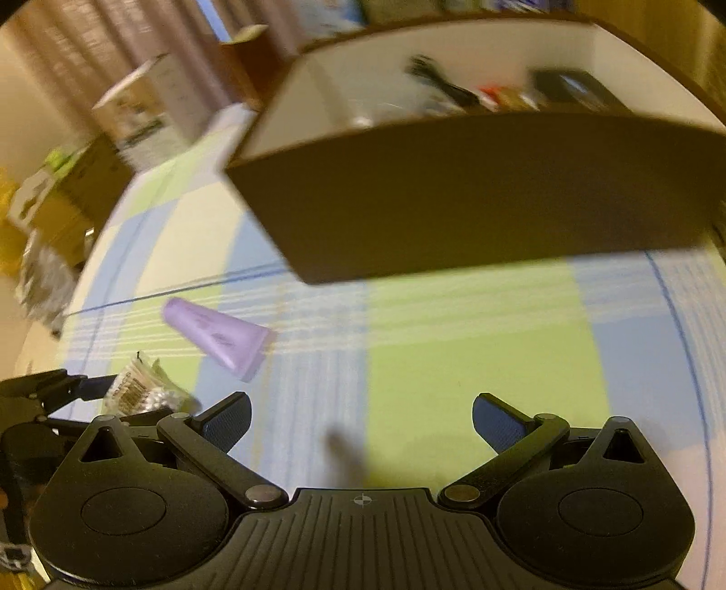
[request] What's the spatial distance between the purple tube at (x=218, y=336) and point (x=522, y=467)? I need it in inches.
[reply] 9 in
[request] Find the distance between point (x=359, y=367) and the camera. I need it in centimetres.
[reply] 22 cm
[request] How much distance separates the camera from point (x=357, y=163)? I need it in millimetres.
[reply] 161 mm
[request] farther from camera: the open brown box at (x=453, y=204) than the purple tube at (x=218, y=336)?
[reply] no
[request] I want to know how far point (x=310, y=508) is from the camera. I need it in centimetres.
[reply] 5 cm
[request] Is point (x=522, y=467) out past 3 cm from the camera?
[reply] yes
